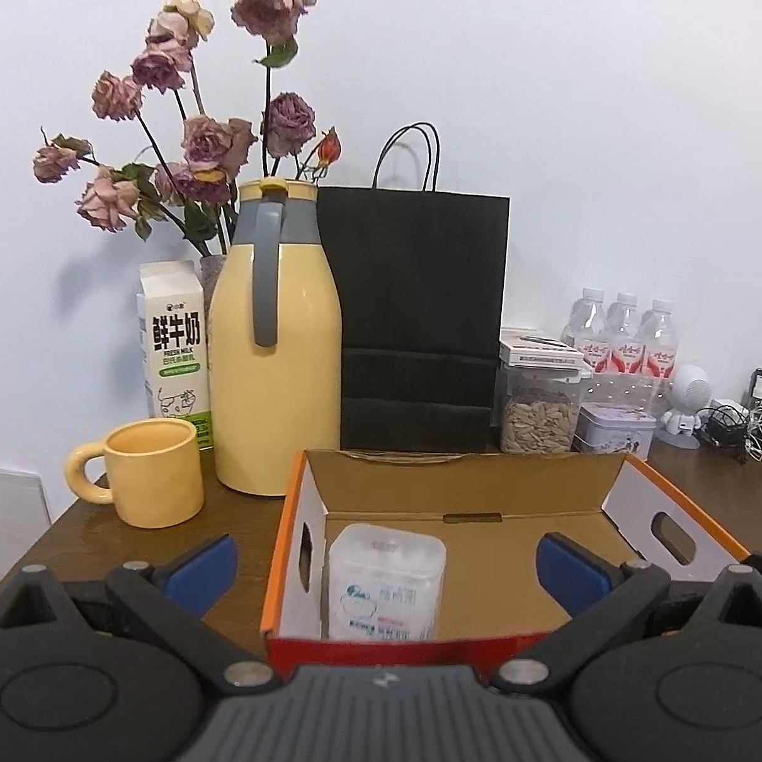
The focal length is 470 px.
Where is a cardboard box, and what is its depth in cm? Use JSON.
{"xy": [490, 507], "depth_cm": 44.2}
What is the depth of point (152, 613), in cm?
7.2
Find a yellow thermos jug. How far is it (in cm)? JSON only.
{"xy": [276, 311], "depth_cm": 38.3}
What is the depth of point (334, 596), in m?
0.252
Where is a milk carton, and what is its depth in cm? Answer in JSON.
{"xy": [171, 300], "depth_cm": 48.2}
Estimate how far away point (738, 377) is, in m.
0.696
